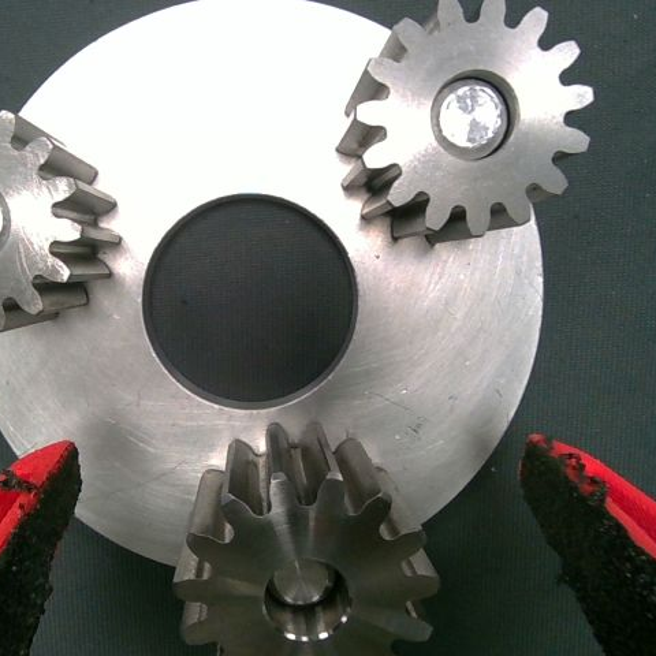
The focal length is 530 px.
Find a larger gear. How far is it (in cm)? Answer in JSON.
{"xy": [305, 554], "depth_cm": 9.9}
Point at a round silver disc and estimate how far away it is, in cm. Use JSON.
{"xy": [444, 343], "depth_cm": 12.2}
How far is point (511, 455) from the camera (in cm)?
13.2
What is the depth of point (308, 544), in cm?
9.9
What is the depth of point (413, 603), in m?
0.104
